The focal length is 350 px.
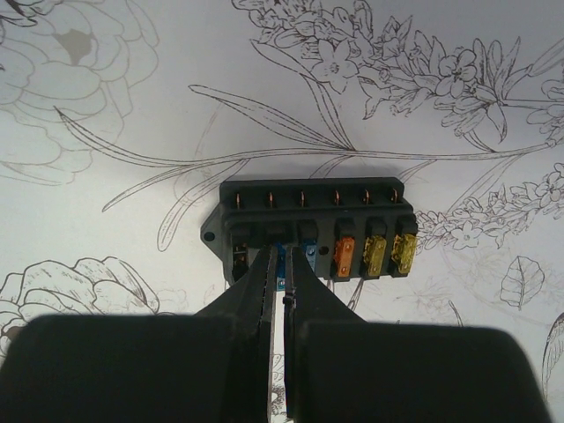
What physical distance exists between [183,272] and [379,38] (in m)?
0.151

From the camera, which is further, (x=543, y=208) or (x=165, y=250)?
(x=543, y=208)

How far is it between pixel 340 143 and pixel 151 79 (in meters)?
0.091

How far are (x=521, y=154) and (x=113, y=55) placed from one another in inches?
8.33

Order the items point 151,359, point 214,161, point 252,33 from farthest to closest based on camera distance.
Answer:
point 214,161
point 252,33
point 151,359

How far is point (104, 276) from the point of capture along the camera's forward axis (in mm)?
180

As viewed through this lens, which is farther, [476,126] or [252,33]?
[476,126]

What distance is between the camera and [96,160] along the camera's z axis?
0.510 ft

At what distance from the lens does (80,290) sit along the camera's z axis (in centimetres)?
18.1

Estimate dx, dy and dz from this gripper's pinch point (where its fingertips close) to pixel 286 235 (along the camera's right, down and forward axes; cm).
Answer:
(0.7, -0.8, 1.0)

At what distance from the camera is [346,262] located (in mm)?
166

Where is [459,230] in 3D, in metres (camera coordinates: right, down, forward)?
(0.105, 0.010, 0.208)

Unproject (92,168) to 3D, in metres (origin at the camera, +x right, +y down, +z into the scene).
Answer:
(-0.088, -0.020, 0.156)

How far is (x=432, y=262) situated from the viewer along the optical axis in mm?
214

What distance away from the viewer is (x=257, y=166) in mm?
169

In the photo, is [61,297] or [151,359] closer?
[151,359]

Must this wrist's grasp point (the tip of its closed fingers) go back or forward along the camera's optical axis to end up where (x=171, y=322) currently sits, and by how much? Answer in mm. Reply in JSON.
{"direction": "back", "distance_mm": 115}

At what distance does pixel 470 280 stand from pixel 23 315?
0.266 metres

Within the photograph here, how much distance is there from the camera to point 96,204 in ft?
0.536

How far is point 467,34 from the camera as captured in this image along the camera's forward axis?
160mm

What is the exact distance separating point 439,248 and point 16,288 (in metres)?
0.235

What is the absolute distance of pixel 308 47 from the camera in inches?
5.92

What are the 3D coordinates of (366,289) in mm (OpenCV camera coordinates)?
(50, 47, 215)

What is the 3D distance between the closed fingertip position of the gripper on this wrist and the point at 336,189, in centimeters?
4.8

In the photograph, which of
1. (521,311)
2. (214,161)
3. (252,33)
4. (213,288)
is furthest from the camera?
(521,311)

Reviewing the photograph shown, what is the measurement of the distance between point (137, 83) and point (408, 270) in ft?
0.502

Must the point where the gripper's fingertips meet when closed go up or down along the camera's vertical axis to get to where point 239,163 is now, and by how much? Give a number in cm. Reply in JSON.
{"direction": "up", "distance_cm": 4.2}
